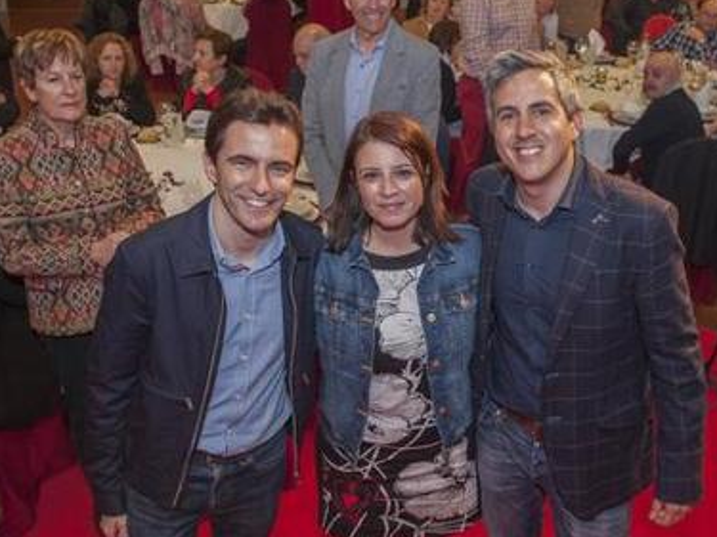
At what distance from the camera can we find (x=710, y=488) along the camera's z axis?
3.28m

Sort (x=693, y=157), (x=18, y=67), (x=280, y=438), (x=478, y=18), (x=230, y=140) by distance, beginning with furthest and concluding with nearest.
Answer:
(x=478, y=18) > (x=693, y=157) > (x=18, y=67) > (x=280, y=438) > (x=230, y=140)

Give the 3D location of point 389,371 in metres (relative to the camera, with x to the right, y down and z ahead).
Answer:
(0.07, 0.22, 1.89)

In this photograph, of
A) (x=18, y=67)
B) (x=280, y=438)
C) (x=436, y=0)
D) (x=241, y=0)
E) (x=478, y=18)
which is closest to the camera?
(x=280, y=438)

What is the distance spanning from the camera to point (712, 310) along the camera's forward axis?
4595 mm

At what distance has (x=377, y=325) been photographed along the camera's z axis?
185 cm

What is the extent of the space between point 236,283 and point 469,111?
3.40 metres

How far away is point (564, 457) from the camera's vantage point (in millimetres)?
1902

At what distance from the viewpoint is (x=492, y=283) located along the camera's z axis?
1.87 meters

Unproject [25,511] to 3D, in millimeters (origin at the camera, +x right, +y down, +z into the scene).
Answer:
(-1151, 839, 3037)

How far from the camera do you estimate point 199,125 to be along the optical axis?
175 inches

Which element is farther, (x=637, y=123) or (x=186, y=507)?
(x=637, y=123)

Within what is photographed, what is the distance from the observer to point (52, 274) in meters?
2.44

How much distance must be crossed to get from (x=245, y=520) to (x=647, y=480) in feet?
3.15

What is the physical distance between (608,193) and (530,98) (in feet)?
0.83

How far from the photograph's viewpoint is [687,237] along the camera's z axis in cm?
433

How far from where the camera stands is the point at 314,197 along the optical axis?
3764 mm

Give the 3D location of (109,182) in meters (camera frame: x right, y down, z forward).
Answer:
(-0.72, -0.25, 2.51)

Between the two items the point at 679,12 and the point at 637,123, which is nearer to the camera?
the point at 637,123

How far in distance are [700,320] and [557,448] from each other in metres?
2.91

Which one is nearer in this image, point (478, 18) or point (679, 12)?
point (478, 18)

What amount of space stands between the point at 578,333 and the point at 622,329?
0.10 meters

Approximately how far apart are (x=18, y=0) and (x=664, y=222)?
1355cm
